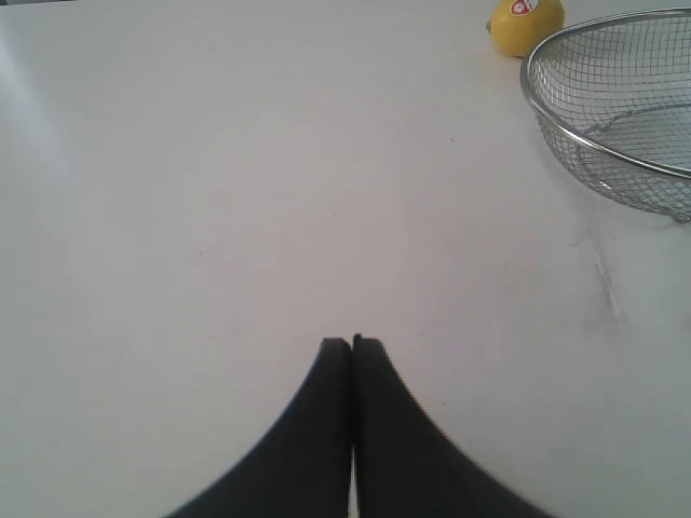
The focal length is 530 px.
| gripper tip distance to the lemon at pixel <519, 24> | 0.42 m |
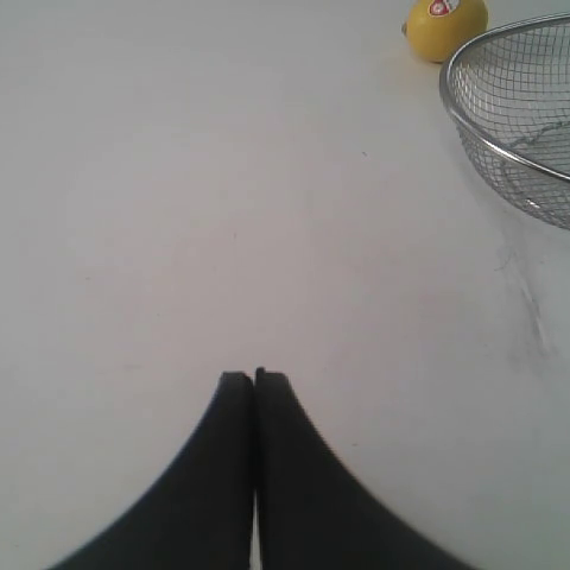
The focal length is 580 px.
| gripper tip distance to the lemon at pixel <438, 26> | 0.42 m |
